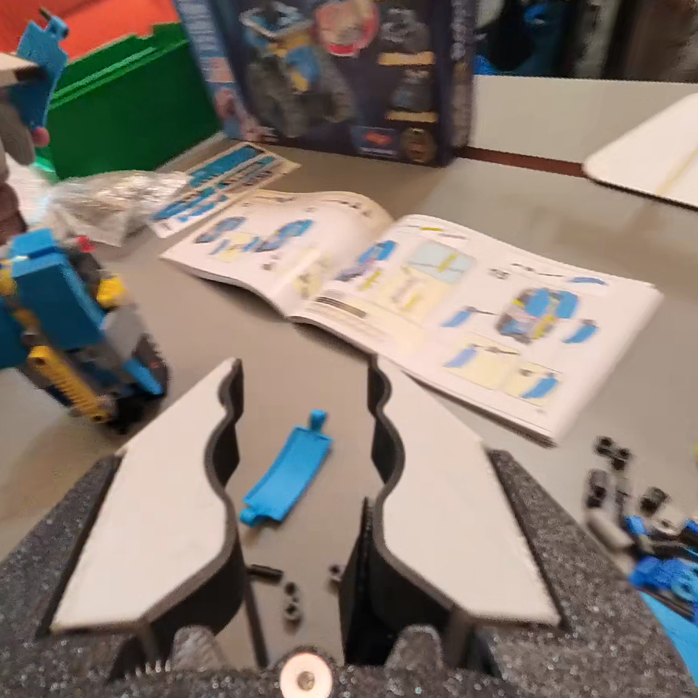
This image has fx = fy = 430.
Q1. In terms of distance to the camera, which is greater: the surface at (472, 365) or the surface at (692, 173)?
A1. the surface at (692, 173)

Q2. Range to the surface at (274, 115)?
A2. about 51.5 cm

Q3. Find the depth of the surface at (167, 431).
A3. about 9.3 cm

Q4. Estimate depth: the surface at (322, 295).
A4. about 31.0 cm

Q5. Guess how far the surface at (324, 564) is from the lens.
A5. about 18.4 cm

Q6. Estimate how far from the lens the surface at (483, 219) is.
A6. about 36.1 cm

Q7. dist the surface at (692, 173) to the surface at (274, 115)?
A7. about 38.9 cm

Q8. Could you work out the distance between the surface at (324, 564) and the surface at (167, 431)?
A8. about 12.4 cm

